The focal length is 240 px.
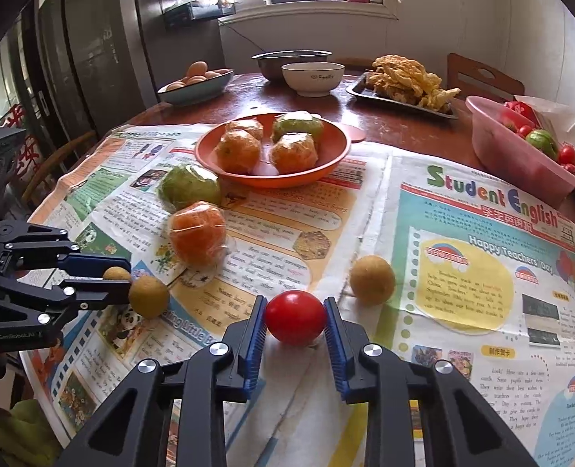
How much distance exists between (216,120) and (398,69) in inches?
12.92

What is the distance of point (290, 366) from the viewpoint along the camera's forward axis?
0.357ft

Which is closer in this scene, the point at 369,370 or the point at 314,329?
the point at 369,370

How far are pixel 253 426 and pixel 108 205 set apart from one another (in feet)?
0.865

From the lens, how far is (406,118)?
0.313 meters

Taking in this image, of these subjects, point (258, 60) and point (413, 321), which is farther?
point (258, 60)

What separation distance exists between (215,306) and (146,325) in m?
0.051

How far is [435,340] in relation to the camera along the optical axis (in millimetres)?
107

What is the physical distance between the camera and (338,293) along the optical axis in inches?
5.30

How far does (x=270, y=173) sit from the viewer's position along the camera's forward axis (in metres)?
0.217

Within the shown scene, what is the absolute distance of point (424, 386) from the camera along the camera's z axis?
59 millimetres

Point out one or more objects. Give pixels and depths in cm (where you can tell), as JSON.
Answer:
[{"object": "pink basin", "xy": [505, 151]}, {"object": "white bowl", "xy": [312, 78], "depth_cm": 34.1}, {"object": "red cherry tomato", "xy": [295, 318], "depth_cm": 10.2}, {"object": "metal bowl", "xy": [292, 60], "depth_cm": 40.9}]

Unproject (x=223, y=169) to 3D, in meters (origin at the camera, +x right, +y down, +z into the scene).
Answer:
(-0.056, -0.056, 0.201)

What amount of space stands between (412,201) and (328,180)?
0.075 metres

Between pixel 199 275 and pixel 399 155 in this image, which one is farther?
pixel 399 155

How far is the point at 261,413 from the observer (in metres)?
0.093

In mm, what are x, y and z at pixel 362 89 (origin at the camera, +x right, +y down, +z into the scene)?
(150, -298, 414)

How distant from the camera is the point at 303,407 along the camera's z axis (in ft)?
0.308
